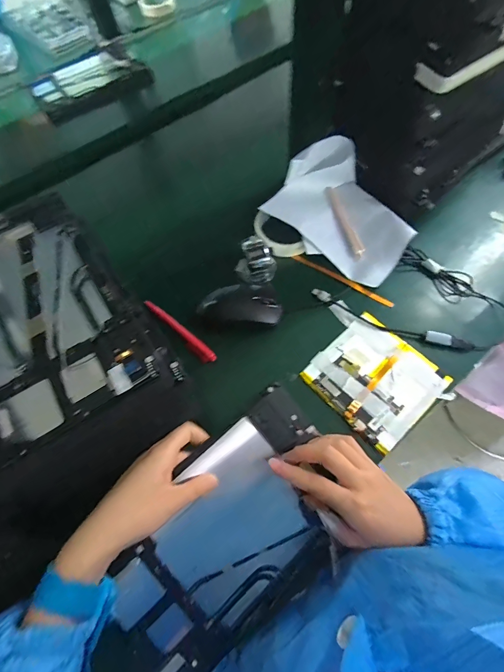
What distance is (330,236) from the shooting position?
0.499 m

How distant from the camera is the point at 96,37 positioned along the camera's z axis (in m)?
0.810

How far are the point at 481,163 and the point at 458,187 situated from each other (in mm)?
77

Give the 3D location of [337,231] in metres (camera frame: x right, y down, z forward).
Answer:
(0.128, -0.155, 0.508)

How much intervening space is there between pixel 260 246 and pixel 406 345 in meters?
0.224

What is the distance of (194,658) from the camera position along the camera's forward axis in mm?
291

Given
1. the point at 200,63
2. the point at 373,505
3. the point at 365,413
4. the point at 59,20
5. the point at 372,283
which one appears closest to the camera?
the point at 373,505

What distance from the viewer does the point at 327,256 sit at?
0.483 metres

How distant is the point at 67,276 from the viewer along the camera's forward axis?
30.1 cm

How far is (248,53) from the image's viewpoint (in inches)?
57.25

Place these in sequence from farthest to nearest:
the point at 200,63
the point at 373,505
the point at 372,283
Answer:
the point at 200,63 → the point at 372,283 → the point at 373,505

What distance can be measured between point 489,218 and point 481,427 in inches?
33.26

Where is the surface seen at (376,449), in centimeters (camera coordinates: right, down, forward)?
(13.7, 12.5, 37.5)

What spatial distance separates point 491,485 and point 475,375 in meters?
0.488

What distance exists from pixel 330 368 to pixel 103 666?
1.118 feet

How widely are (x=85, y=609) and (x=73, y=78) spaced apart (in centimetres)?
96.2

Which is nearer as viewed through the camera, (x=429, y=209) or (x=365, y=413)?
(x=365, y=413)

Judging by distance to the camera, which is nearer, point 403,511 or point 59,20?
point 403,511

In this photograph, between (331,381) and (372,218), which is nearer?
(331,381)

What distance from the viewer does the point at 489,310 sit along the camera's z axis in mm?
444

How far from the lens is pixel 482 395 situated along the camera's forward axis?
30.79 inches

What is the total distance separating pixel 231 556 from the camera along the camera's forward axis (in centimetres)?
31.3

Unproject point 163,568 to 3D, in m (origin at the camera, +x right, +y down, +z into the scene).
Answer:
(-0.077, 0.203, 0.298)
